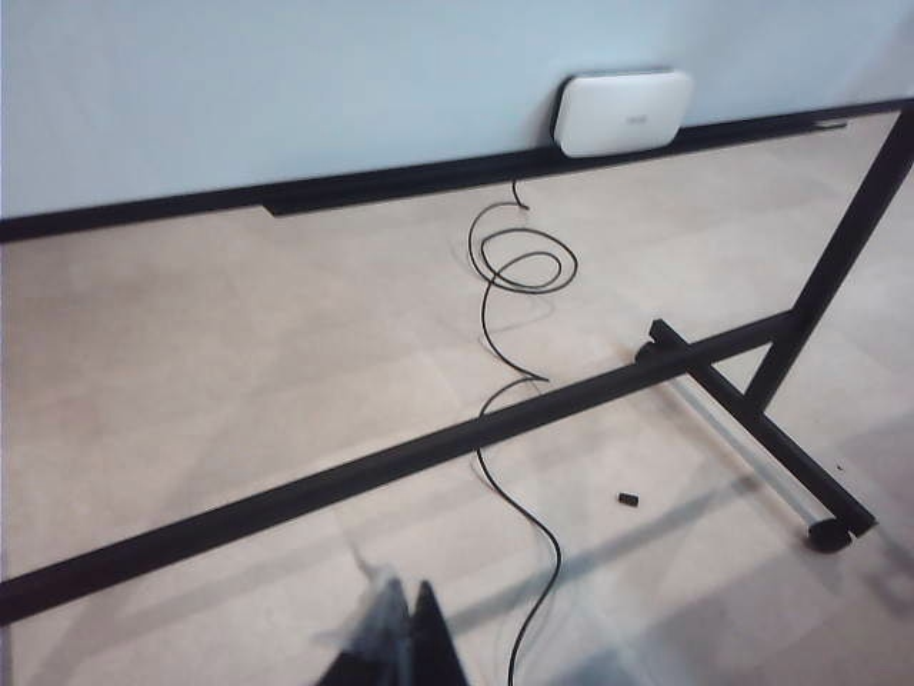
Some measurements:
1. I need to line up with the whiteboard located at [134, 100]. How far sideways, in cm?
Left 19.3 centimeters.
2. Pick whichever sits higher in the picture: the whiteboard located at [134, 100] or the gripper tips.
The whiteboard located at [134, 100].
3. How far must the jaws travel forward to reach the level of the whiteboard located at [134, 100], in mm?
~343 millimeters.
